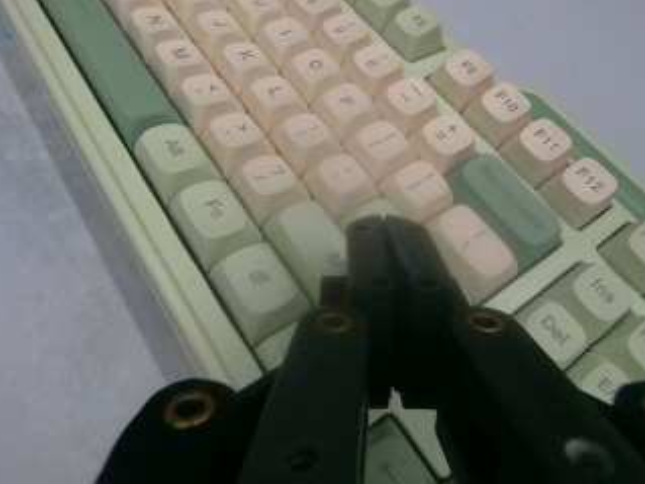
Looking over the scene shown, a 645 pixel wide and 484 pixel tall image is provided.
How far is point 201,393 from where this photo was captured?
63 millimetres

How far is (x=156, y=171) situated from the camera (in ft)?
0.404

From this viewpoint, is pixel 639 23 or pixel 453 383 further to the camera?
pixel 639 23

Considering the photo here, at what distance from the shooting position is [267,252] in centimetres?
11.4

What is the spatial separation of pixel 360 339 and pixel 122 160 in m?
0.097

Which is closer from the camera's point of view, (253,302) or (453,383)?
(453,383)

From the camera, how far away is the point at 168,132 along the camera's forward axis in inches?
5.07

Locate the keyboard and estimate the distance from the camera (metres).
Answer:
[324,130], 0.136 metres

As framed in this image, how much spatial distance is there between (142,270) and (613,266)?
0.452ft

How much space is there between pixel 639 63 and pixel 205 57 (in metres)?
0.251

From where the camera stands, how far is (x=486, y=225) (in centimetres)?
12.4

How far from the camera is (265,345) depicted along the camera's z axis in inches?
4.11

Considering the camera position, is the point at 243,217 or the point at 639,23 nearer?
the point at 243,217

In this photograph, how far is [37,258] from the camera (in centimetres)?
13.4

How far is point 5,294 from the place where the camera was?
0.127 meters

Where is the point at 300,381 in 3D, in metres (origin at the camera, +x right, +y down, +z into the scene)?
(-0.003, 0.019, 0.061)

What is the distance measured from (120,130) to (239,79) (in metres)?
0.040

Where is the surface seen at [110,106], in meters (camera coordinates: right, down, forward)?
(-0.064, -0.041, 0.137)
